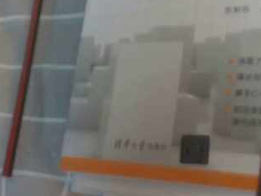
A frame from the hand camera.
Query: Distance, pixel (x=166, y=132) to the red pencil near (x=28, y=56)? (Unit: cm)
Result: 14.1
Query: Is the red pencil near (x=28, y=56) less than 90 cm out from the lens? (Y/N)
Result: Y
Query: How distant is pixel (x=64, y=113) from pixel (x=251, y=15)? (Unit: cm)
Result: 14.0
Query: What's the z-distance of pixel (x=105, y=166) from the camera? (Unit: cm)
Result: 27.7
